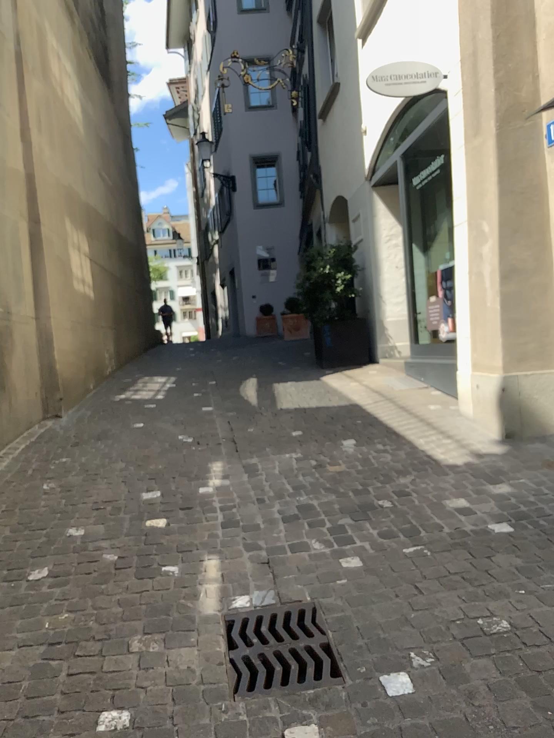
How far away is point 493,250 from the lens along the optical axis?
14.0 feet

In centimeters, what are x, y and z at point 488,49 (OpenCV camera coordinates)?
(145, -220, 428)

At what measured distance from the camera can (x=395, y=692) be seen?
1.92m

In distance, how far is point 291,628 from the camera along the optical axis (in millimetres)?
2330

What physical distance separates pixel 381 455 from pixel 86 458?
2094 millimetres

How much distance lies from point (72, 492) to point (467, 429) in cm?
275

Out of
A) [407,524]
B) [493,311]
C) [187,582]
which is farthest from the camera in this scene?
[493,311]

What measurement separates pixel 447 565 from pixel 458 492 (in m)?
0.82

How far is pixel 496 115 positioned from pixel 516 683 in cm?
370

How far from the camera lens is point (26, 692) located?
2.02m

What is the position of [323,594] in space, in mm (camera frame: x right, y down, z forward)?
(185, 931, 2529)

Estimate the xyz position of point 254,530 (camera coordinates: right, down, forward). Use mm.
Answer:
(-124, 839, 3162)

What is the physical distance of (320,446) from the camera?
14.6 ft

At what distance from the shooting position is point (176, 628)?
2.33m

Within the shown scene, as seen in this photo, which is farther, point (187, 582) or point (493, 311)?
point (493, 311)

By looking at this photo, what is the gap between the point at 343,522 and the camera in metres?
3.18

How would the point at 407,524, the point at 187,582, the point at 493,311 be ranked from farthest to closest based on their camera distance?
the point at 493,311
the point at 407,524
the point at 187,582

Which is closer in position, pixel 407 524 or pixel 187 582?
pixel 187 582

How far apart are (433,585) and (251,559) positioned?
2.73 ft

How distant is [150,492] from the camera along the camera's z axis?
147 inches

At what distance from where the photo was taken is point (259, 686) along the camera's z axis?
6.69ft

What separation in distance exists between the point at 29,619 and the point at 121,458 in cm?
202
